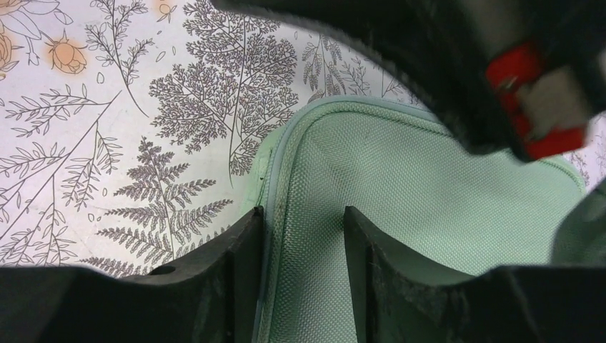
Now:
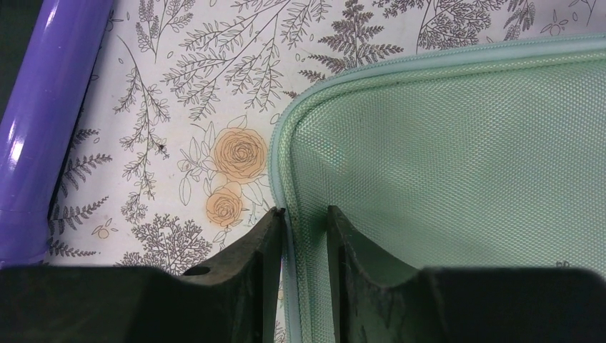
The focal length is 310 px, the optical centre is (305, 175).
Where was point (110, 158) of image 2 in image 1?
out of view
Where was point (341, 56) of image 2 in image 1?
[146, 204]
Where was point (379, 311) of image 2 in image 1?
on the gripper
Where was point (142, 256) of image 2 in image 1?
out of view
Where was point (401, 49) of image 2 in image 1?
[214, 181]
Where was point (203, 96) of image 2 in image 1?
out of view
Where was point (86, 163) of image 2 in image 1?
out of view
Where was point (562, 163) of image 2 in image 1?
hidden
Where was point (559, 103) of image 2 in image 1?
hidden
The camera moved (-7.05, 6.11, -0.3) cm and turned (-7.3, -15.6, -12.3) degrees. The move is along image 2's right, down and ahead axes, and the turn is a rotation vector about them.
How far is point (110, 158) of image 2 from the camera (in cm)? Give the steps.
Same point in image 1: out of view, so can't triangulate
Depth: about 21.9 cm
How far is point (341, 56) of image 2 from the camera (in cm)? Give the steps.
Same point in image 1: (146, 204)
Lens distortion: small
Corrected for the turn = (146, 204) rotated by (7.3, 15.6, 12.3) degrees = (243, 141)
Disparity in x = 243 - 341 = -98 px
Pixels from centre = 243 - 305 = -62 px
Depth = (focal length * move right - pixels from centre * move ahead) / disparity = (310 * (-7.05) - (-62) * (-0.3)) / (-98) = (-2185.5 - 18.6) / (-98) = -2204.1 / (-98) = 22.5 cm
